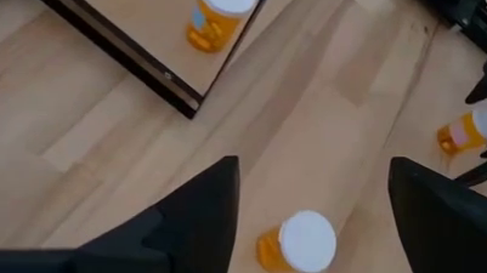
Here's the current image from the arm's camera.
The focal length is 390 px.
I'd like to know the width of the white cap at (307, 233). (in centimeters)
4.6 cm
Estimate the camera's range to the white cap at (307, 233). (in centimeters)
29.8 cm
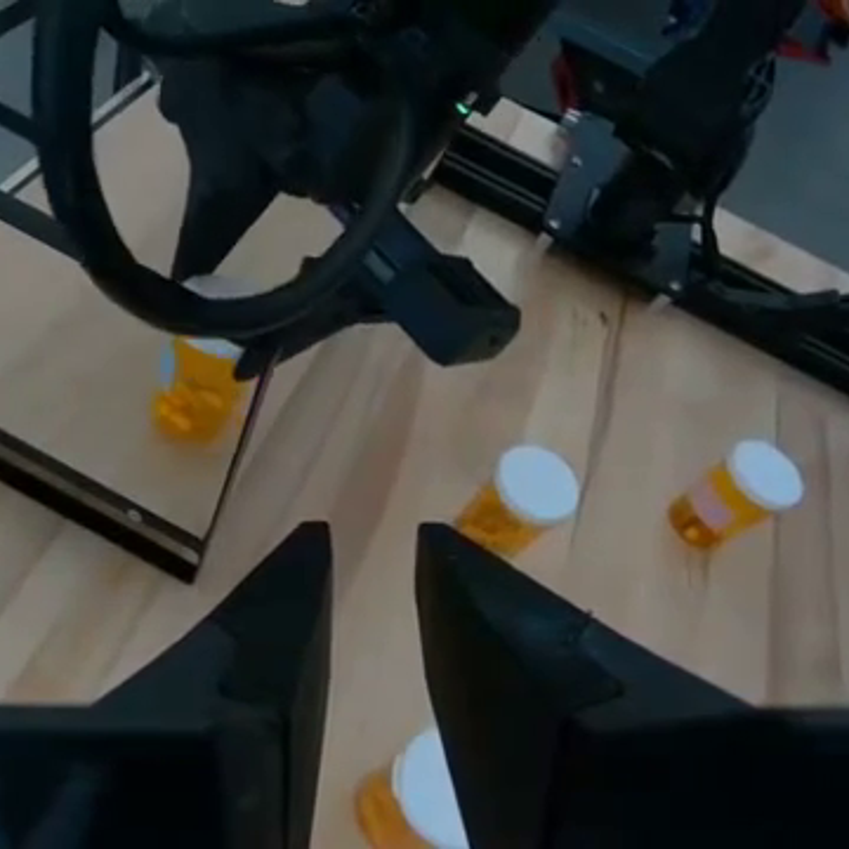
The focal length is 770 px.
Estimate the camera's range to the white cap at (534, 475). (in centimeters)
39.5 cm
